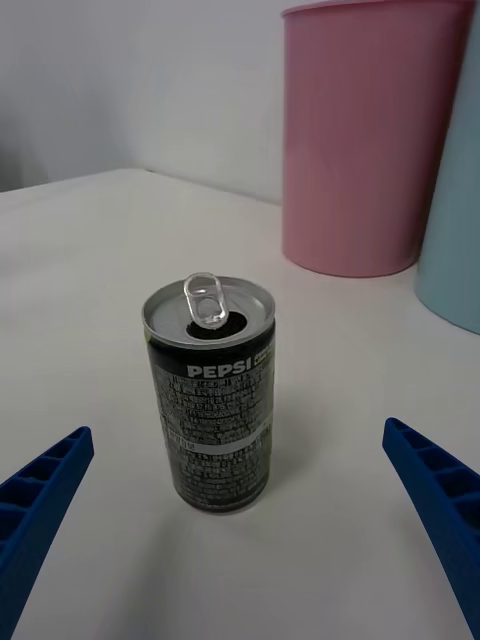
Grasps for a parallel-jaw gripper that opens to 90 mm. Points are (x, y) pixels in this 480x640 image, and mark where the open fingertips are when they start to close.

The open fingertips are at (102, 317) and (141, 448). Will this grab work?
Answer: No

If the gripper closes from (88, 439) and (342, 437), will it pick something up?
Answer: No

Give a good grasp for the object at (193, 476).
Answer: [[123, 360], [300, 346]]

